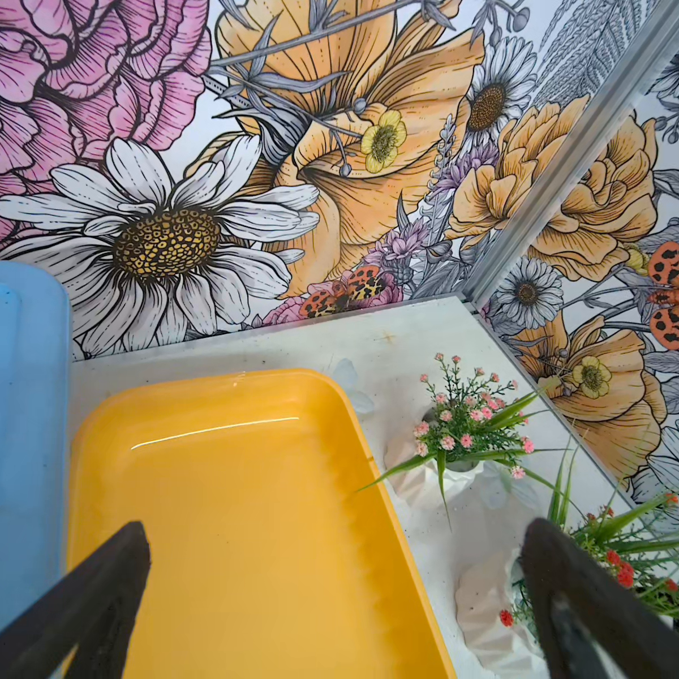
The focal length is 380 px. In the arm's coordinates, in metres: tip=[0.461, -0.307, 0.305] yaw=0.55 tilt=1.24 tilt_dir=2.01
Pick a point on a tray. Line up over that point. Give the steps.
Tray: pixel (286, 590)
Where the gripper would land: (229, 657)
Gap right in the image ~ 0.042 m
Gap up in the image ~ 0.044 m
Image right, in the arm's axes = (cos(yaw), sin(yaw)) = (cos(0.55), sin(0.55)) = (0.853, 0.523)
Image up, in the arm's axes = (-sin(yaw), cos(yaw)) = (-0.523, 0.853)
Move = gap right * image right + gap up * image up = 0.042 * (0.853, 0.523) + 0.044 * (-0.523, 0.853) = (0.013, 0.059) m
Target = tip + move = (0.461, -0.307) + (0.013, 0.059) = (0.474, -0.248) m
Distance to move = sqrt(0.013**2 + 0.059**2) = 0.060 m
Lined up to begin with (within 0.02 m)? 0.060 >= 0.02, so no
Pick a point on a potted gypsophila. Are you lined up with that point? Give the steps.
Potted gypsophila: pixel (463, 437)
Where the gripper would land: (229, 657)
Gap right in the image ~ 0.175 m
Gap up in the image ~ 0.144 m
Image right, in the arm's axes = (cos(yaw), sin(yaw)) = (cos(0.55), sin(0.55)) = (0.853, 0.523)
Image up, in the arm's axes = (-sin(yaw), cos(yaw)) = (-0.523, 0.853)
Move = gap right * image right + gap up * image up = 0.175 * (0.853, 0.523) + 0.144 * (-0.523, 0.853) = (0.074, 0.214) m
Target = tip + move = (0.461, -0.307) + (0.074, 0.214) = (0.535, -0.093) m
Distance to move = sqrt(0.074**2 + 0.214**2) = 0.226 m
Lined up (within 0.02 m)? 0.226 >= 0.02, so no
